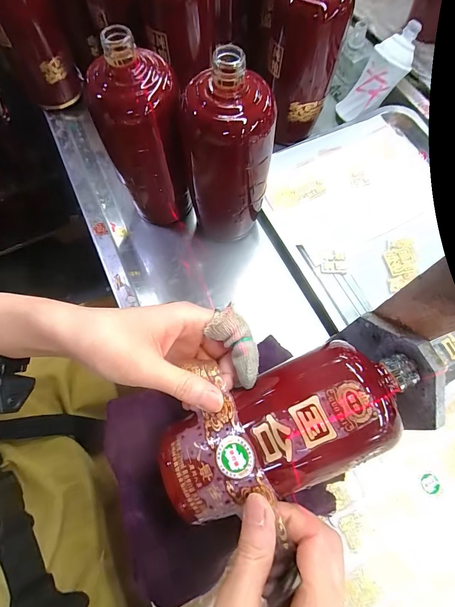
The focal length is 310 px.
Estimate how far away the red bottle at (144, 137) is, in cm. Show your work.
Edges: (111, 25), (171, 225)
True span ≈ 21.7 cm
Span in pixels = √((171 - 111)² + (225 - 25)²) = 209 px
Depth = focal length × true span / span in pixels = 310 × 21.7 / 209 = 32.2 cm
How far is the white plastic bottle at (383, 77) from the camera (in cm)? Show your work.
Edges: (421, 24), (339, 118)
True span ≈ 17.0 cm
Span in pixels = √((421 - 339)² + (118 - 24)²) = 125 px
Depth = focal length × true span / span in pixels = 310 × 17.0 / 125 = 42.2 cm
